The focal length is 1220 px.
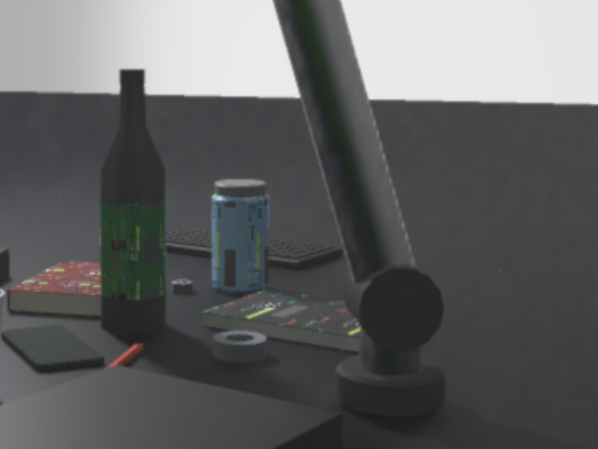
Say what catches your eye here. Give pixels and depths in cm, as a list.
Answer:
- phone (52,348): 129.6 cm
- bottle (132,220): 137.4 cm

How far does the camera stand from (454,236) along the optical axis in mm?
2072

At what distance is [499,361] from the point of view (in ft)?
4.33

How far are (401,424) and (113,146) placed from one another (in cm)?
48.4

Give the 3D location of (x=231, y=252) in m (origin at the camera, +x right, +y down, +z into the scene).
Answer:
(-0.088, 0.037, 1.593)

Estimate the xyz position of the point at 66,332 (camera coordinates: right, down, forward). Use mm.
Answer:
(-260, 122, 1364)

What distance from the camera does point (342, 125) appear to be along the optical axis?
1091 millimetres

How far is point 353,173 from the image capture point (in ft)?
3.61

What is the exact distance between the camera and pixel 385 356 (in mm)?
1133

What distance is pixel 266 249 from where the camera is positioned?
1.62 metres

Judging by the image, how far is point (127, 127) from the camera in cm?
137.8

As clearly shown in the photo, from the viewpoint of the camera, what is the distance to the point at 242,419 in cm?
100.7
